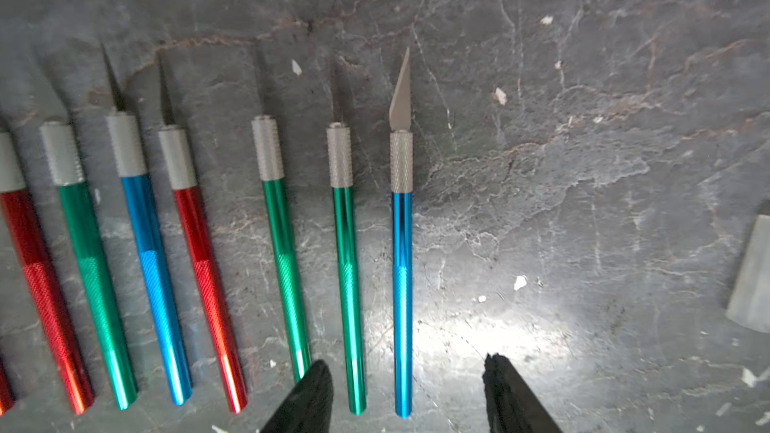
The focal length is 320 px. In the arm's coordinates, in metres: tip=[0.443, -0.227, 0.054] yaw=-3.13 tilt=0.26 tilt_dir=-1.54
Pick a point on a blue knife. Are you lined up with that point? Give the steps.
Blue knife: at (403, 272)
Going straight down, the gripper lands at: (410, 315)
Gap right in the image ~ -0.003 m
Gap up in the image ~ 0.018 m
Image right, in the arm's axes = (cos(yaw), sin(yaw)) = (cos(-3.13), sin(-3.13)) = (-1.000, -0.012)
Image up, in the arm's axes = (-sin(yaw), cos(yaw)) = (0.012, -1.000)
Move = gap right * image right + gap up * image up = -0.003 * (-1.000, -0.012) + 0.018 * (0.012, -1.000) = (0.003, -0.018) m
Target = tip + move = (0.443, -0.227) + (0.003, -0.018) = (0.446, -0.245) m
Length of the move = sqrt(0.003**2 + (-0.018)**2) = 0.018 m
Lined up (within 0.02 m)? 0.018 < 0.02, so yes
